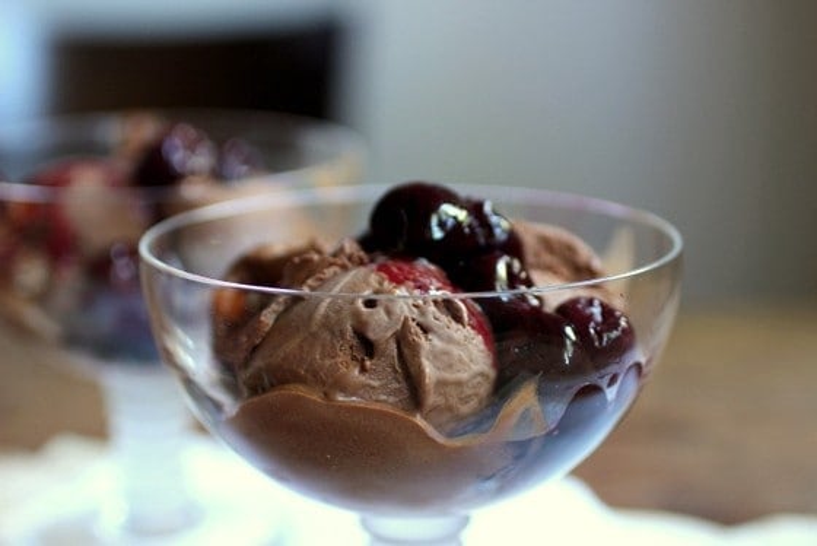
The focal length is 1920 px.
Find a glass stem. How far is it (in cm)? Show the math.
Location: (146, 451)
Edges: (139, 365), (155, 535)
Apparent size = sqrt((155 - 139)^2 + (535 - 365)^2) = 171 px
True size ≈ 4.0 cm
Depth = focal length * true size / apparent size = 1920 * 4.0 / 171 = 44.9 cm
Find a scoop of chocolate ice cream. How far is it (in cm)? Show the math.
Location: (377, 348)
Edges: (269, 330), (493, 368)
Apparent size = sqrt((493 - 269)^2 + (368 - 330)^2) = 227 px
True size ≈ 3.8 cm
Depth = focal length * true size / apparent size = 1920 * 3.8 / 227 = 32.1 cm
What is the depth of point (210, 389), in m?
0.35
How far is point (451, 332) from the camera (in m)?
0.32
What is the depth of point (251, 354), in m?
0.33
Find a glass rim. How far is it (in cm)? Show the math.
Location: (380, 189)
Edges: (139, 241), (682, 237)
Apparent size = sqrt((682 - 139)^2 + (241 - 237)^2) = 543 px
True size ≈ 11.3 cm
Depth = focal length * true size / apparent size = 1920 * 11.3 / 543 = 40.0 cm
